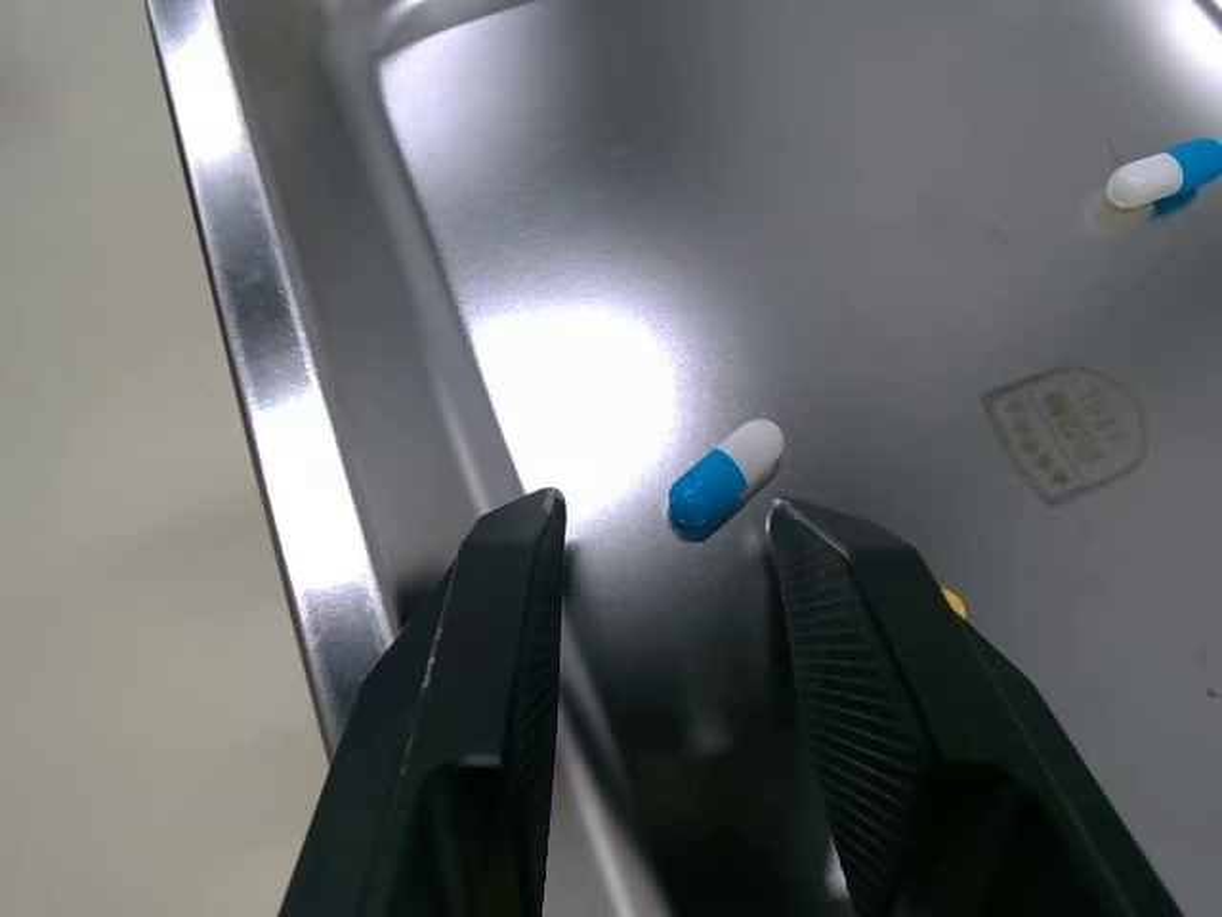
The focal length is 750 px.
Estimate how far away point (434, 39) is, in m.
0.144
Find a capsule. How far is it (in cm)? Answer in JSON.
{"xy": [707, 495], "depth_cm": 10.9}
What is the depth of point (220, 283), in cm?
10.0
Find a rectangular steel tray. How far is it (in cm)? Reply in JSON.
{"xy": [537, 243], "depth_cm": 12.9}
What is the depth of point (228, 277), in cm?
10.1
